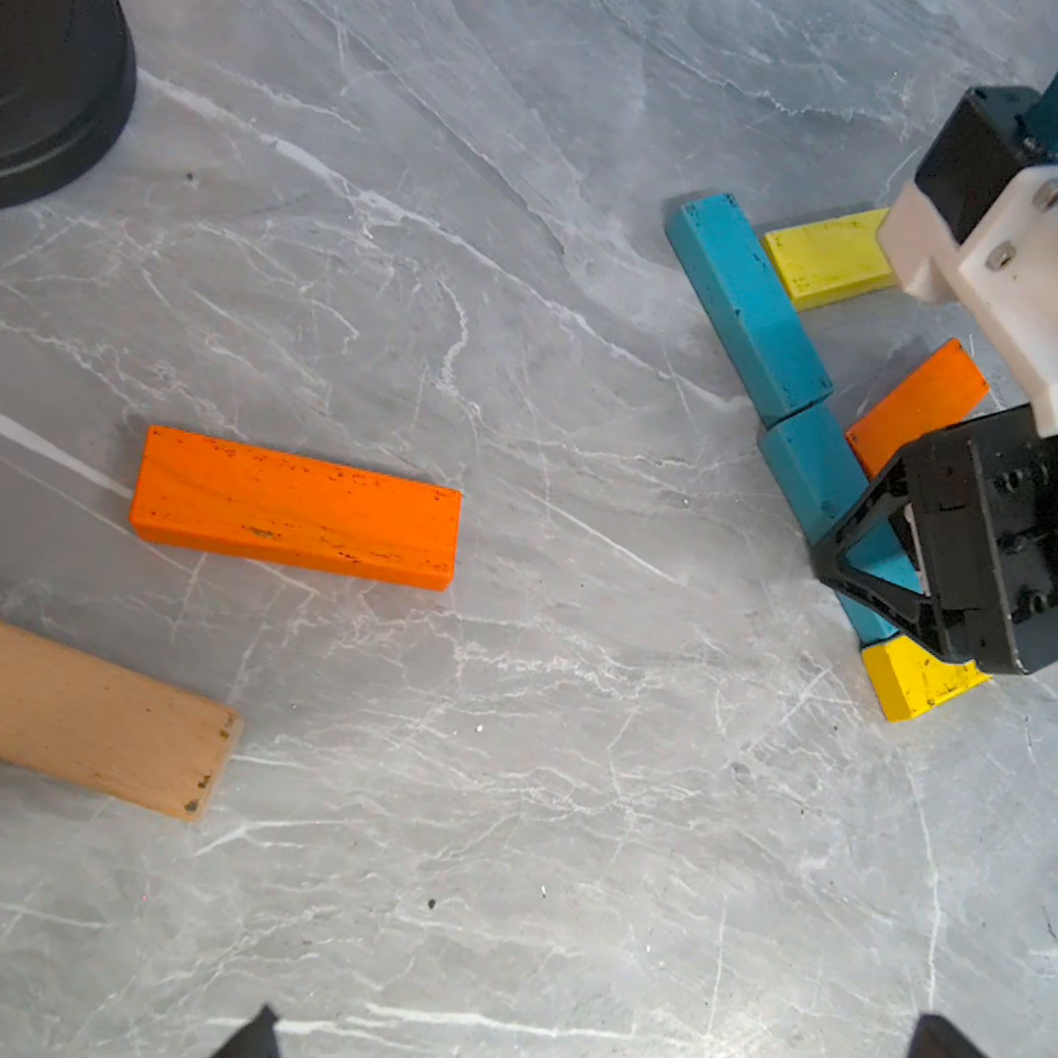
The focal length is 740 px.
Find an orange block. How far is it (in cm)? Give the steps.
Location: (232, 499)
Opposite edges: (287, 564), (310, 459)
Size in the image = √((310 − 287)² + (564 − 459)²) = 107 px
True size ≈ 3.1 cm
Depth = focal length × true size ÷ size in the image = 740 × 3.1 ÷ 107 = 21.4 cm
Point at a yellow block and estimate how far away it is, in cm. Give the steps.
Location: (825, 256)
Opposite edges: (824, 221), (840, 300)
Size in the image = √((840 − 824)² + (300 − 221)²) = 81 px
True size ≈ 3.4 cm
Depth = focal length × true size ÷ size in the image = 740 × 3.4 ÷ 81 = 31.1 cm
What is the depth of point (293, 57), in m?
0.26
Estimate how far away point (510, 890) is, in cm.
23.1
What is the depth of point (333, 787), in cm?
21.9
